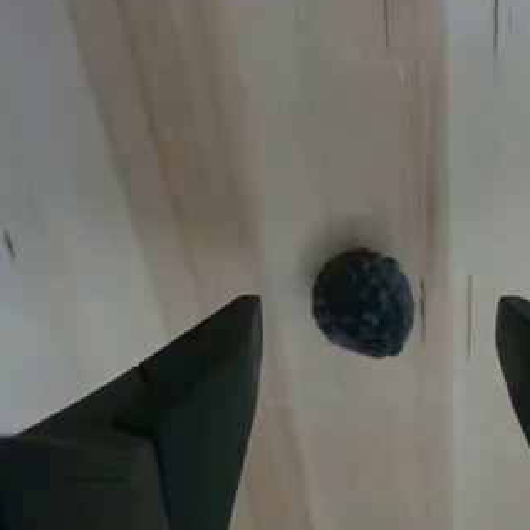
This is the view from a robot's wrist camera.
Estimate the dark round berry at 364,302's real width, not how big it looks in the image. Measure in mm. No need to be exact.
23
Say the depth of the dark round berry at 364,302. Measure in mm. No need to be exact.
115
